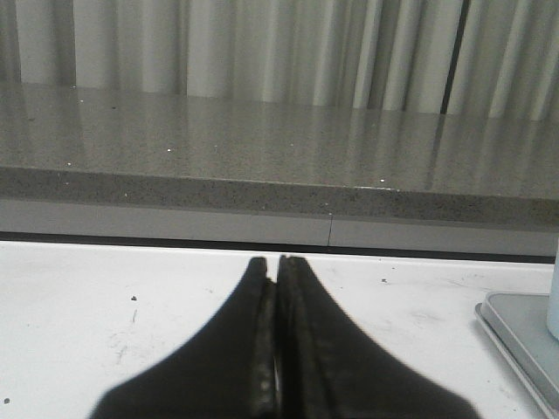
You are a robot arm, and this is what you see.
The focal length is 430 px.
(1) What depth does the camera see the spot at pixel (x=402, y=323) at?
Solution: About 17.1 in from the camera.
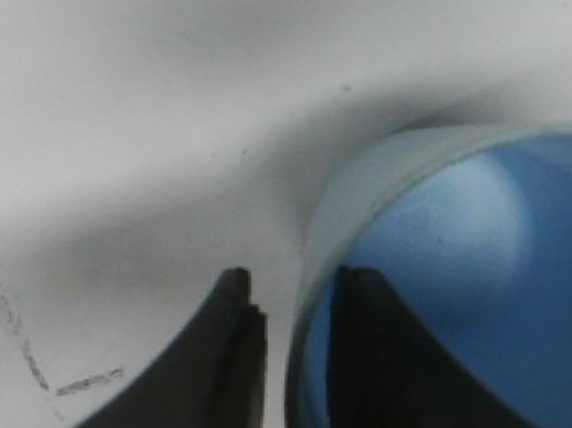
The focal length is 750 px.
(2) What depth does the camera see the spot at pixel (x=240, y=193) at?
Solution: About 7.1 in from the camera.
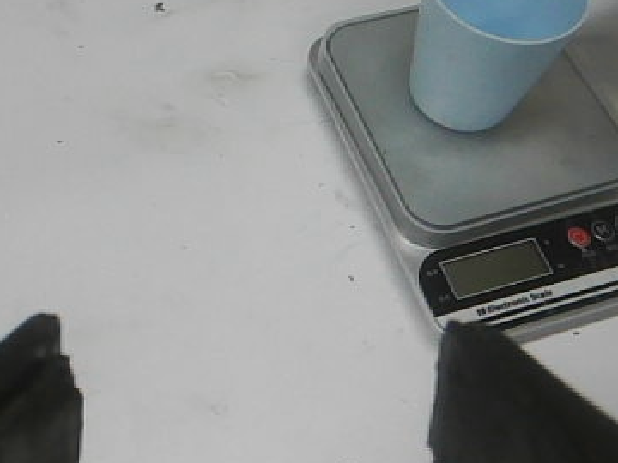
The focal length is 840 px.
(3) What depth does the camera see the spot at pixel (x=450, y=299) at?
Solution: About 16.3 in from the camera.
